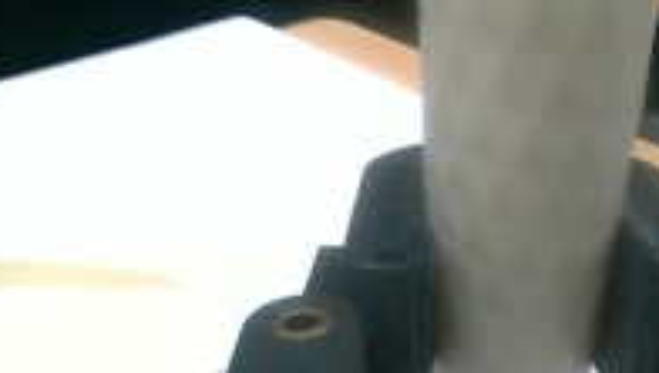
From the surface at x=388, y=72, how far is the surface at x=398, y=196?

50.3 cm

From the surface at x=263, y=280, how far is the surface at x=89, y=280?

7.8 cm

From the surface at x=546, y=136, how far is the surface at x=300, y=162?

37.1 cm

